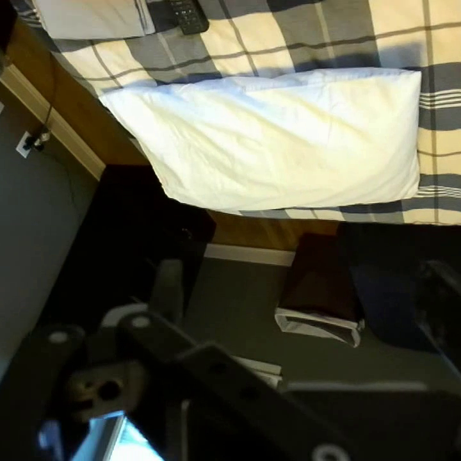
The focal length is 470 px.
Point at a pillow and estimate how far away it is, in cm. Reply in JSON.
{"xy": [297, 139], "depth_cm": 94.2}
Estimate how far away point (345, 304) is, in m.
2.459
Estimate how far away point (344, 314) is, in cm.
243.8
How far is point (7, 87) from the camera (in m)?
2.231
